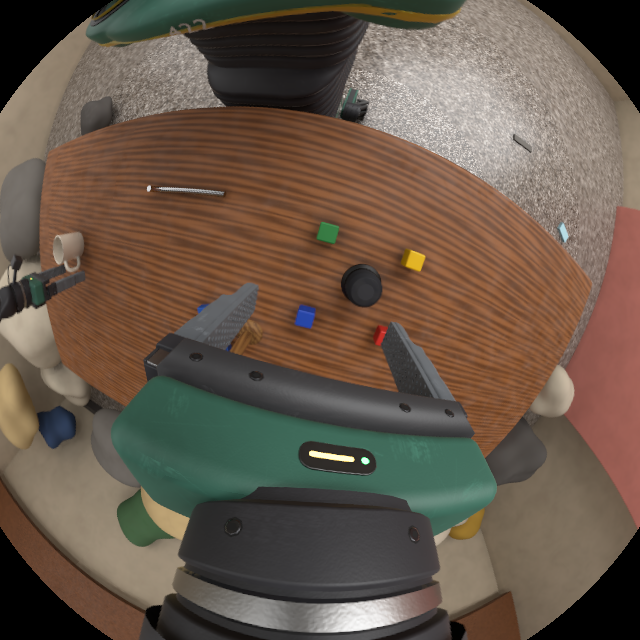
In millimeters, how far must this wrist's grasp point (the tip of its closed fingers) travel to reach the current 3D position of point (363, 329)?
258

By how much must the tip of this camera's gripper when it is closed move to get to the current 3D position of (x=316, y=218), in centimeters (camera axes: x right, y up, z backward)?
(-0.8, 16.4, -16.7)

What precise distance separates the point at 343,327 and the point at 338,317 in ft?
0.074

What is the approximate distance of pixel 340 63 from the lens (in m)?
0.240

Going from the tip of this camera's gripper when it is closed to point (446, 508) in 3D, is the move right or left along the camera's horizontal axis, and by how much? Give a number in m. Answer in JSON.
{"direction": "right", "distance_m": 0.030}

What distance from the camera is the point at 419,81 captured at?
69.5 centimetres

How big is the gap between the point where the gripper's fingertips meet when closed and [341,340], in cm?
26.2

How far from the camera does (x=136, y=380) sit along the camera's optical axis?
52.2 cm

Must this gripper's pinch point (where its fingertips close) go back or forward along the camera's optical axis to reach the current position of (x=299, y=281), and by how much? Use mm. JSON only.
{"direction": "forward", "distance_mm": 211}

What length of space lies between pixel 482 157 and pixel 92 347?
2021 millimetres

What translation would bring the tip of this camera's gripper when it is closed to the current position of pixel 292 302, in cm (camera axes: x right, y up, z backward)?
(-5.2, 2.9, -22.7)

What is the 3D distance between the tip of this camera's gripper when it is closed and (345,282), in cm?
21.0

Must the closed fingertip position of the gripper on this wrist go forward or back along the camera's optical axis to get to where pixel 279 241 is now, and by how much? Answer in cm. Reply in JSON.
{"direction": "forward", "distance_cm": 18.4}

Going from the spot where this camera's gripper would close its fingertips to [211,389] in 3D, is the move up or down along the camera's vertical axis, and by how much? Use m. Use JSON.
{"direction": "down", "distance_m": 0.022}

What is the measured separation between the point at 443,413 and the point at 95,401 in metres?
3.673

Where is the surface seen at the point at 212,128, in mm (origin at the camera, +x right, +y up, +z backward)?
(-194, 346, -280)

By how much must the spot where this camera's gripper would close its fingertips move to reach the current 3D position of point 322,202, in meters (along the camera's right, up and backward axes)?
(0.002, 0.189, -0.156)

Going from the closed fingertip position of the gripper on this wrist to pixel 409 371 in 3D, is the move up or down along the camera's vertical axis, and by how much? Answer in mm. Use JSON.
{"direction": "down", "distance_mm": 35}

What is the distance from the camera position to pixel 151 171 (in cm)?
30.5

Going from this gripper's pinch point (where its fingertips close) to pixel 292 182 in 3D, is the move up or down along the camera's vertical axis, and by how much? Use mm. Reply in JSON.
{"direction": "up", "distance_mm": 222}
